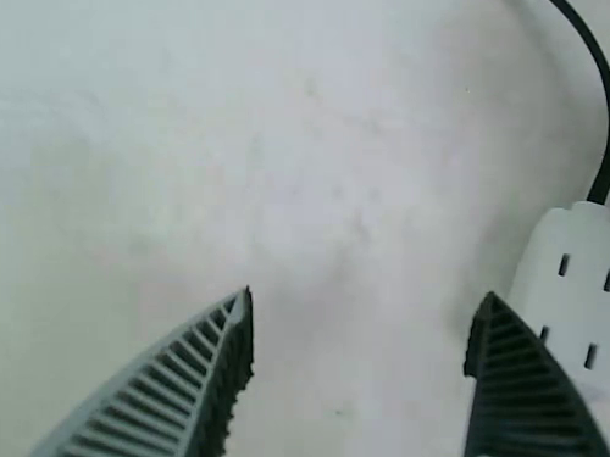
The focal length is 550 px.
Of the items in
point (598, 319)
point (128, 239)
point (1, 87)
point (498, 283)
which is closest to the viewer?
point (598, 319)

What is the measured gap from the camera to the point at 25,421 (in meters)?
0.178

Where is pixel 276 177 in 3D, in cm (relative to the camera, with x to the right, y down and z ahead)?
(-1.0, -1.8, 19.5)

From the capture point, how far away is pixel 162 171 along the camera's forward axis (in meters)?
0.202

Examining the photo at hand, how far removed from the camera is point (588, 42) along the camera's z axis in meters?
0.185

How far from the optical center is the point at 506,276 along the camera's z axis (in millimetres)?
173

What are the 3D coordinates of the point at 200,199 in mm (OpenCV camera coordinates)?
(-37, -11, 196)

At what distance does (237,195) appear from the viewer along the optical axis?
7.67 inches

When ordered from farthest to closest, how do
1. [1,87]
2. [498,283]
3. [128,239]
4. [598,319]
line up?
1. [1,87]
2. [128,239]
3. [498,283]
4. [598,319]

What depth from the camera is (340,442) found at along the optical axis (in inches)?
6.43

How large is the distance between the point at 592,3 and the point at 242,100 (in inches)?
5.22

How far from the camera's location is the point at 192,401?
0.310ft

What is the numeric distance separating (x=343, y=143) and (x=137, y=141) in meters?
0.079

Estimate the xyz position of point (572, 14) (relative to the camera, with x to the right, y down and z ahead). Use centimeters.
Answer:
(9.2, -7.4, 19.0)

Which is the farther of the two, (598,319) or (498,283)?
(498,283)

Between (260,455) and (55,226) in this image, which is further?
(55,226)

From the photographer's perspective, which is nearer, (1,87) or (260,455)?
(260,455)

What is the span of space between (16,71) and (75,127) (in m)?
0.044

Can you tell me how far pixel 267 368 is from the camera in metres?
0.173

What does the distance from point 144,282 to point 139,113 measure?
0.226ft

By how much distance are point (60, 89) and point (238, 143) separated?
0.272ft

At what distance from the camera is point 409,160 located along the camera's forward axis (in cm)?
19.1

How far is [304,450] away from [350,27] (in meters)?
0.152
